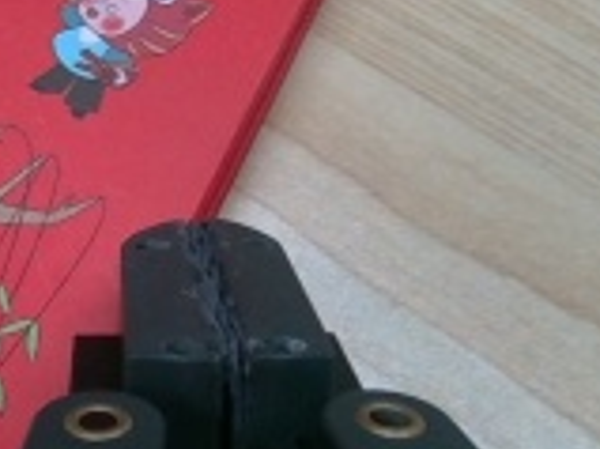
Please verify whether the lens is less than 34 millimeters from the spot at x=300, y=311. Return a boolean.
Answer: false
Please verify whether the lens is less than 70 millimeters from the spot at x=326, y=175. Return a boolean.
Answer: false
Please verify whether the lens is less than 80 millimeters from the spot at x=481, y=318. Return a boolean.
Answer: false
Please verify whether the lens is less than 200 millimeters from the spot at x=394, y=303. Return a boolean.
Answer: true
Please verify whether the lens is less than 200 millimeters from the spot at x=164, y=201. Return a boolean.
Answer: true
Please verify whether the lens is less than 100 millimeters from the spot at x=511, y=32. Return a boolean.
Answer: false
